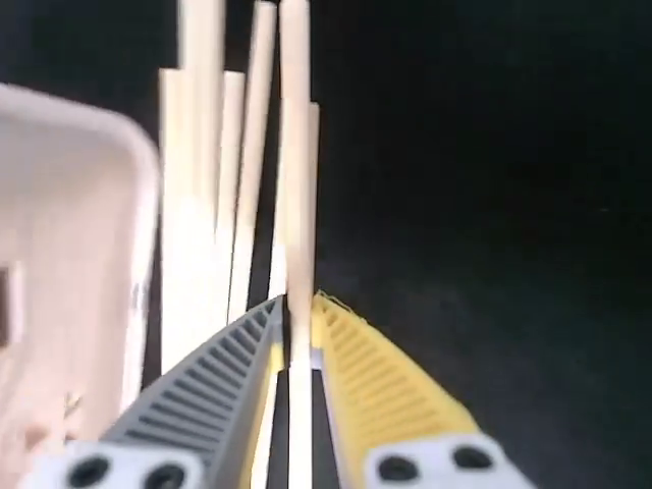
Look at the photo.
Please compare the surface at (595,122) and the surface at (502,376) and say which is nearer to the camera.
=> the surface at (595,122)
Tell me the distance from the viewpoint to the surface at (151,454).
=> Somewhere near 7.3 cm.
Is it more than 30 cm from the camera to the surface at (319,428)?
=> no
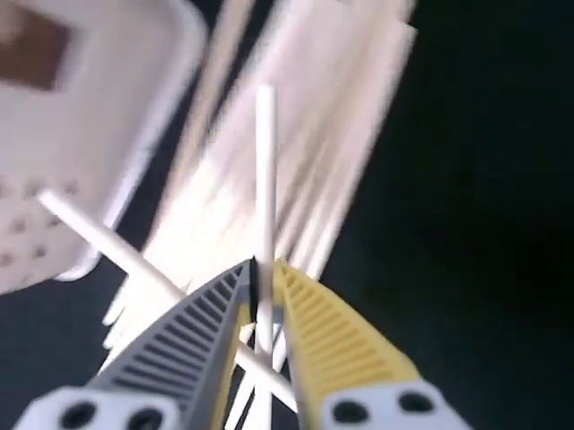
Please compare the surface at (499,374) and the single chopstick at pixel (265,161) and say which is nearer to the camera.
=> the single chopstick at pixel (265,161)
Tell me the distance from the viewpoint to the surface at (203,271).
=> Somewhere near 18.1 cm.
Is it more than 10 cm from the camera to the surface at (378,377)?
=> no
